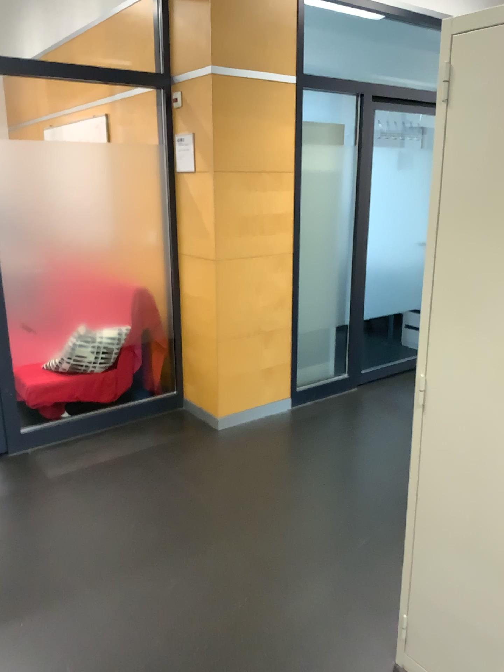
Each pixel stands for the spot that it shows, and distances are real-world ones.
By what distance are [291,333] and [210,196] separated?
3.51 ft

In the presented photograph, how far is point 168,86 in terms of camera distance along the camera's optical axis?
3252 millimetres

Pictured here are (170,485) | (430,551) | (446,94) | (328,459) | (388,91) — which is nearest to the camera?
(446,94)

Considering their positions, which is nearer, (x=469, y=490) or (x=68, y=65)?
(x=469, y=490)

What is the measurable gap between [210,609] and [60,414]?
1.81m

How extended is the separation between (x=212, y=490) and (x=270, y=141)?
2.03 metres

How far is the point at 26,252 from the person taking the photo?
3.11 metres

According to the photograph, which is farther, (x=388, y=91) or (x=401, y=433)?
(x=388, y=91)

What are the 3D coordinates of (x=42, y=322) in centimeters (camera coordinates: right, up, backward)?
(-121, 3, -326)

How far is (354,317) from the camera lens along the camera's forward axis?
4.09 meters

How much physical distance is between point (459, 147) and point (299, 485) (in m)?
1.98

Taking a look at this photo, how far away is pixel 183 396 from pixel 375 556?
1.90 m

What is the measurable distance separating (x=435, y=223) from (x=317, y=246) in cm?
255

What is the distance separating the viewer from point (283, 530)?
99.1 inches

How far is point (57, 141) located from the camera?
3148 mm

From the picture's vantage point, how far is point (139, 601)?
6.87ft

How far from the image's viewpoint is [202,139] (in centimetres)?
325

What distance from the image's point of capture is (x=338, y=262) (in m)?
4.02

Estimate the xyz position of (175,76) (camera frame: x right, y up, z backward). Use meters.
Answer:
(-0.43, 1.44, -3.23)

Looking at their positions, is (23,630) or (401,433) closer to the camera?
(23,630)

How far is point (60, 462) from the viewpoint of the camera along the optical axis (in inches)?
124

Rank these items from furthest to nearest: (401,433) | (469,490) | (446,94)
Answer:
(401,433) → (469,490) → (446,94)

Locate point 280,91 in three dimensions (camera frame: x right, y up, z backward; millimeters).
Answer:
(177, 1397, -3328)
